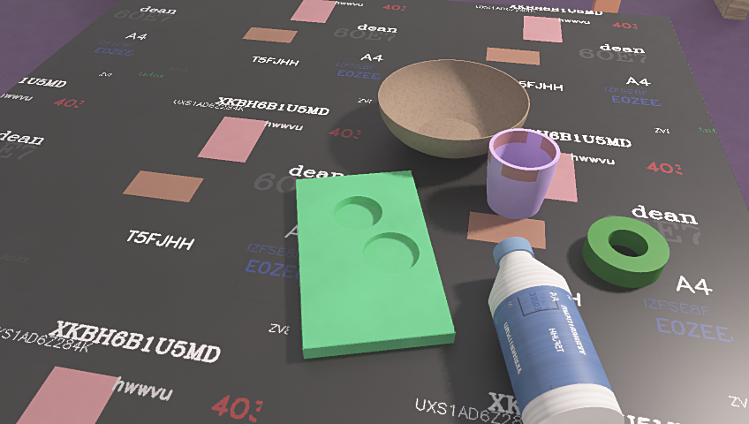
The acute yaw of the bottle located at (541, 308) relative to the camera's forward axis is 5 degrees.
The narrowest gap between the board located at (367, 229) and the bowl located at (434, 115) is 2.1 cm.
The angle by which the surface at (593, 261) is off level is 90 degrees.
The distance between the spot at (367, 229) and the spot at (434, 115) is 20.2 cm.
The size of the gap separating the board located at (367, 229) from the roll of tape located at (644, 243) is 12.9 cm.
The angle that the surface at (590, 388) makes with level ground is 13 degrees.
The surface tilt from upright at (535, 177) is 3 degrees.
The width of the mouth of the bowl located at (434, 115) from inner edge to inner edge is 15.0 cm.
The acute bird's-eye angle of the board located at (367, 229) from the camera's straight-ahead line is 7 degrees.
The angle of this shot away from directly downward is 47 degrees.
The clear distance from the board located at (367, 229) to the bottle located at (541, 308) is 2.9 cm.
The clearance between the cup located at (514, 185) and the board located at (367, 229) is 6.4 cm.
